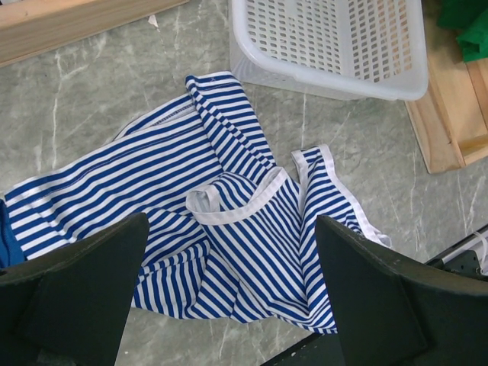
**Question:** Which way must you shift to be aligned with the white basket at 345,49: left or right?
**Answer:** right

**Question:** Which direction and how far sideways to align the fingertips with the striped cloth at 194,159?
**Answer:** left: 5.0 centimetres

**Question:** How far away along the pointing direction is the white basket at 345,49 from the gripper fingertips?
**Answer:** 36.6 centimetres

